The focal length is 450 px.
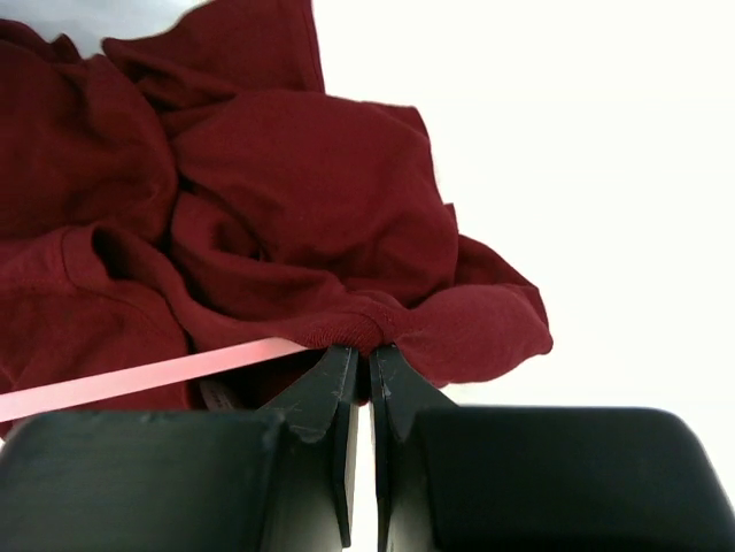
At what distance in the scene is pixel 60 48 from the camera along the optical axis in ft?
0.843

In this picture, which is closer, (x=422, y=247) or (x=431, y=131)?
(x=422, y=247)

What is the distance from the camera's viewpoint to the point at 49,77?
0.775 ft

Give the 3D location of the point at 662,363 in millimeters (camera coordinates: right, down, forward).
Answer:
(200, 60, 300)

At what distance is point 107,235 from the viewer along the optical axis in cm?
24.1

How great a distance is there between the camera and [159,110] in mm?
266

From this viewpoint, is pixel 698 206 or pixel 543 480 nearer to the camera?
pixel 543 480

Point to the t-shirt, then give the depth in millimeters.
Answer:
(300, 196), 251 millimeters

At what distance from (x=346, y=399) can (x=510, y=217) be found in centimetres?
22.9

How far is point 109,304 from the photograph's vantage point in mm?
234

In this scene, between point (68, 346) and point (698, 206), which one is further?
point (698, 206)

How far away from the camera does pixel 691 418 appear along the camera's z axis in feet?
0.996

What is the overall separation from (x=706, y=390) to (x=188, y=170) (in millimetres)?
360

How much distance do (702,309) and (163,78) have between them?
36.9cm

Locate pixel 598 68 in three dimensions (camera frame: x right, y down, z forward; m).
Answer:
(0.148, -0.129, 0.281)

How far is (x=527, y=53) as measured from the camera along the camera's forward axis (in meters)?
0.280

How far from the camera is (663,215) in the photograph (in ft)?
0.951

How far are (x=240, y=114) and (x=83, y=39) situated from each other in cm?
11.8

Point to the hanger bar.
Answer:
(139, 377)
